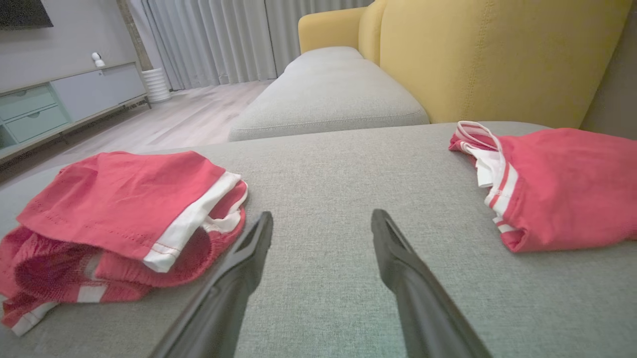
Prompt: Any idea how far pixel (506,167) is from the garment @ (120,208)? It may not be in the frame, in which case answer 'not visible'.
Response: 0.324 meters

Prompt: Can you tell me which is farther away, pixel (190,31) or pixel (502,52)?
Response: pixel (190,31)

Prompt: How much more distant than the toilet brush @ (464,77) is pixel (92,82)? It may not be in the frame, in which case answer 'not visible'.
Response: not visible

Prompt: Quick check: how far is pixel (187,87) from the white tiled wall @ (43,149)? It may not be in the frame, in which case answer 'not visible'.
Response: not visible

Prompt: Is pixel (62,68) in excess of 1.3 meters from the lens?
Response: yes

